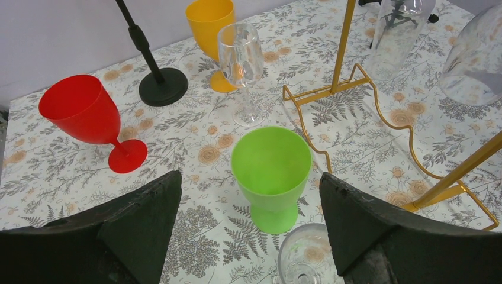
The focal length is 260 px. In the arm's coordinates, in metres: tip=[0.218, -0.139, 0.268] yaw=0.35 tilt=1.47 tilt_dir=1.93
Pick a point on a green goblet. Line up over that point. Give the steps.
Green goblet: pixel (270, 162)
Where the gripper would land: (266, 258)
Gap right in the picture: about 0.012 m
Gap up in the picture: about 0.094 m
Picture right, in the arm's axes = (cos(yaw), sin(yaw)) = (cos(0.35), sin(0.35)) = (0.939, 0.343)
Picture up, in the arm's axes = (-sin(yaw), cos(yaw)) = (-0.343, 0.939)
Move = gap right * picture right + gap up * picture up = 0.012 * (0.939, 0.343) + 0.094 * (-0.343, 0.939) = (-0.021, 0.092) m
New position = tip + move = (0.218, -0.139) + (-0.021, 0.092) = (0.197, -0.047) m
Length of the move = sqrt((-0.021)^2 + 0.092^2) = 0.094 m
Lined up to begin with (within 0.02 m)? 0.094 >= 0.02, so no
